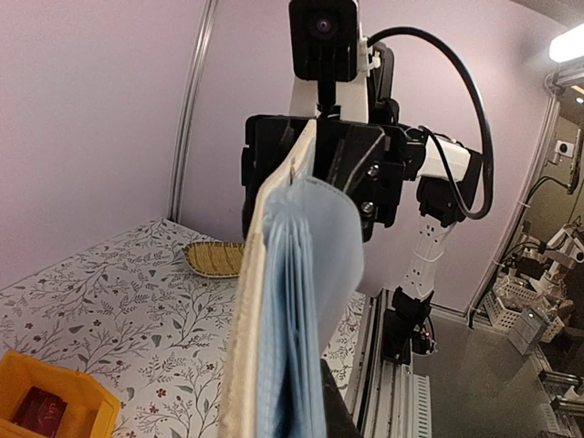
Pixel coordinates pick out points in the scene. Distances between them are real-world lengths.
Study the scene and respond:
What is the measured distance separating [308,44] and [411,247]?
0.799 m

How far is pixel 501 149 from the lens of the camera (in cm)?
68.5

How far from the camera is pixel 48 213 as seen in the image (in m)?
0.554

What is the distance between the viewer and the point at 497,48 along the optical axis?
0.615 meters

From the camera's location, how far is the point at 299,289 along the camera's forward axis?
0.069 meters

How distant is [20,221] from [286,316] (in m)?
0.699

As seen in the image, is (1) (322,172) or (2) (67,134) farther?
(2) (67,134)

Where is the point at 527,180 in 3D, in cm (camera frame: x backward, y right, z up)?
(-67.0, 64.9, 9.4)

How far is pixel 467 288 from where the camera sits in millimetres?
807

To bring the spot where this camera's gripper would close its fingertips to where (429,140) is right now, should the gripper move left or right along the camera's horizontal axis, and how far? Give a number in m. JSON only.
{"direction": "right", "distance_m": 0.172}

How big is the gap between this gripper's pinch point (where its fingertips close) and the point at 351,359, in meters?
0.563

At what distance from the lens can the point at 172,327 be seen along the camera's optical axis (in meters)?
0.554

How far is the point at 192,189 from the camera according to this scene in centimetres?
100.9

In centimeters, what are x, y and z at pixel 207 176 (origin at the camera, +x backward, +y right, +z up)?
(-97.8, -26.3, 12.4)

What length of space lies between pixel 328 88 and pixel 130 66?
659mm

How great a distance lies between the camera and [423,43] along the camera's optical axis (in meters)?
0.680

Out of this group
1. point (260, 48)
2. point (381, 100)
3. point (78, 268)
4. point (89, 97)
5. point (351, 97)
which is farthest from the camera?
point (260, 48)

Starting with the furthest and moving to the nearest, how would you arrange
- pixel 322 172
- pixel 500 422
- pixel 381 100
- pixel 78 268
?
pixel 78 268 → pixel 500 422 → pixel 381 100 → pixel 322 172

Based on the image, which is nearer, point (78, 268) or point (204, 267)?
point (78, 268)

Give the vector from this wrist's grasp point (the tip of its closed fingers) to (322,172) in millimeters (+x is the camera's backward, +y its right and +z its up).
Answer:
(-80, 19, 76)

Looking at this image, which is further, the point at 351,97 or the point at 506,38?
the point at 506,38

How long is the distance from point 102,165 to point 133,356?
47.7cm

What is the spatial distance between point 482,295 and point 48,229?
115.9 cm

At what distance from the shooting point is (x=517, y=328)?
0.707m

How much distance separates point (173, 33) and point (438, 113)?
2.492ft

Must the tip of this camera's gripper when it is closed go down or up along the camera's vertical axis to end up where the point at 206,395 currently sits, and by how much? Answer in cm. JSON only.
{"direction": "down", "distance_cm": 23.8}

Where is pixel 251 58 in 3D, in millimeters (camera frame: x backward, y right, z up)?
(-832, -111, 458)
